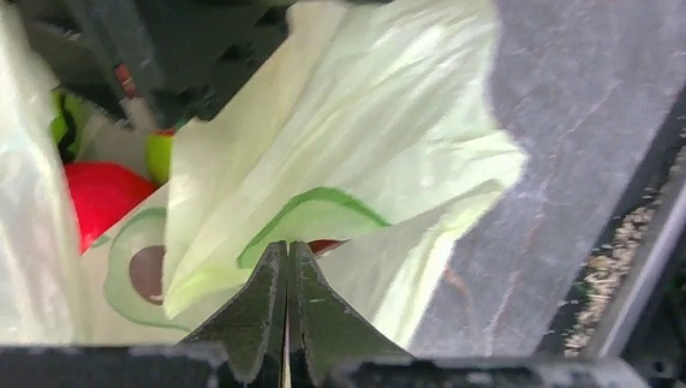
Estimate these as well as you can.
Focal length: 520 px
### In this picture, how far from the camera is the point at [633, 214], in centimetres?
I'd estimate 35.4 centimetres.

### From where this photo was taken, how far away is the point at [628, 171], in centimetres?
35.7 centimetres, roughly.

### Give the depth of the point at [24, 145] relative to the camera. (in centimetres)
It's 14.6 centimetres away.

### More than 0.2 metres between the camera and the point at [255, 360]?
nope

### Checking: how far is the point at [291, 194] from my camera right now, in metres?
I'd estimate 0.167 metres.

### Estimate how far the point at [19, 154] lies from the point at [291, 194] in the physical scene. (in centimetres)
Somewhere around 8.3 centimetres.

